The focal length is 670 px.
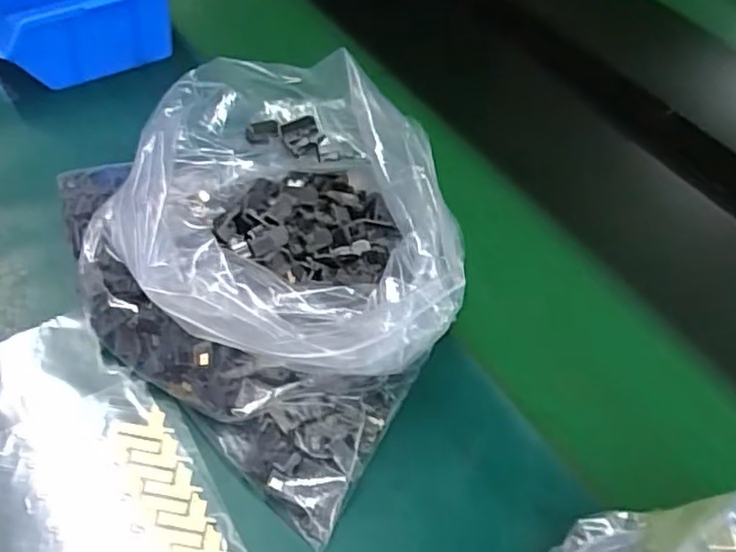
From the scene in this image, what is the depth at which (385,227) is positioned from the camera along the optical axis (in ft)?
1.327

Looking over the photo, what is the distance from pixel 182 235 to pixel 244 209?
0.223 ft

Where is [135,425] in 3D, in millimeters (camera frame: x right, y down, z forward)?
(-118, 75, 326)

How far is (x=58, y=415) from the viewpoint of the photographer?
32.6 cm

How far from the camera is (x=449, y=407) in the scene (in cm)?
36.0

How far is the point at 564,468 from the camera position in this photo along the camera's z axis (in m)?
0.366

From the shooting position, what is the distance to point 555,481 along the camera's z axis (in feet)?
1.178

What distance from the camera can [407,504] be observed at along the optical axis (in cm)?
33.1

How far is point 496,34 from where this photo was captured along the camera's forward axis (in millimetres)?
805

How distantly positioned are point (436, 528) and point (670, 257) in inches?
14.90

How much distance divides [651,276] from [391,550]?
0.403 m

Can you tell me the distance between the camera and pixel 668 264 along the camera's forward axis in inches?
24.10

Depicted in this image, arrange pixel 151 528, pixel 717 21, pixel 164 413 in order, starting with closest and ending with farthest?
pixel 151 528 → pixel 164 413 → pixel 717 21

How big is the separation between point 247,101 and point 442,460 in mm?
224

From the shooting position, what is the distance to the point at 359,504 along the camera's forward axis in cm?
32.3

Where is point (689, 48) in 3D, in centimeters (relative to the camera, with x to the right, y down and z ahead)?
(33.5, -24.3, 77.5)

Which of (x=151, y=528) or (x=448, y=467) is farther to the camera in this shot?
(x=448, y=467)

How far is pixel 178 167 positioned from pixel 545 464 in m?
0.249

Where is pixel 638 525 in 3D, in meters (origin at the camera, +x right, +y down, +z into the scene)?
(0.114, 0.108, 0.312)

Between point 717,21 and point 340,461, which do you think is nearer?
point 340,461

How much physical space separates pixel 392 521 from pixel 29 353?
0.206 meters

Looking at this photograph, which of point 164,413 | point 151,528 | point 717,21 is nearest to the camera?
point 151,528
